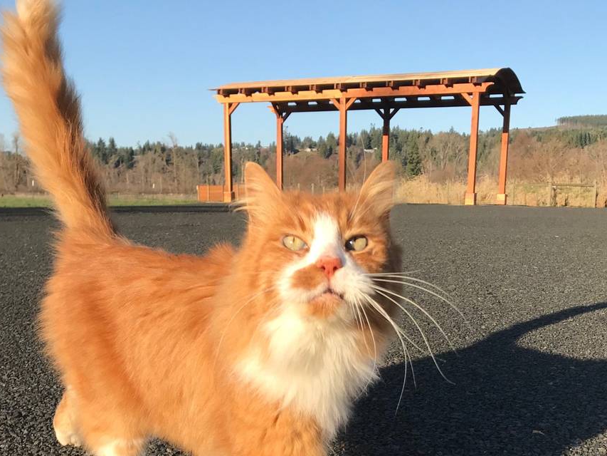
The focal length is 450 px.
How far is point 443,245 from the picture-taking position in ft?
27.6

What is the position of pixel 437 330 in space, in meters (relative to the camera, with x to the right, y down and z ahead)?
(1.18, 0.89, 3.95)

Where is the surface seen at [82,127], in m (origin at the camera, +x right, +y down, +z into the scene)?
(-1.25, -0.57, 2.52)

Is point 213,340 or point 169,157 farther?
point 169,157

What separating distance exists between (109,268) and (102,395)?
568 mm

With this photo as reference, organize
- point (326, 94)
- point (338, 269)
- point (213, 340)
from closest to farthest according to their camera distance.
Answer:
1. point (338, 269)
2. point (213, 340)
3. point (326, 94)

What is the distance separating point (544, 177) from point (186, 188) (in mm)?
30949

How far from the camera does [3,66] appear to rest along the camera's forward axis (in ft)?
7.73

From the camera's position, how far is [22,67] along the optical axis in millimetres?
2333

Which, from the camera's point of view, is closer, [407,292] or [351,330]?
[351,330]

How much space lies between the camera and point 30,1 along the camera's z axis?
2.28 m

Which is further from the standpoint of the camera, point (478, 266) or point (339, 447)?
point (478, 266)

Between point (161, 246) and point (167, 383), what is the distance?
6.34 m

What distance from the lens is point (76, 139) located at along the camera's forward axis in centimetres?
245

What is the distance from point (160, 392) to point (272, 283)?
0.77 meters

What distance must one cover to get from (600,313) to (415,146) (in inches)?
1483

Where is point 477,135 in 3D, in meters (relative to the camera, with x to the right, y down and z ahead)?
(6.83, -3.63, 17.75)

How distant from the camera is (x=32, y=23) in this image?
2322 mm

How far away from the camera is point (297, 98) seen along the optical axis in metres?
18.2

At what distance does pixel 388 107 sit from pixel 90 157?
19.1m

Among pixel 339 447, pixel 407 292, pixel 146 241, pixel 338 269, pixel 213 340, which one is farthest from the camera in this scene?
pixel 146 241

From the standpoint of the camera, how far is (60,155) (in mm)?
2416

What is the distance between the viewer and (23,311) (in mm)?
4254
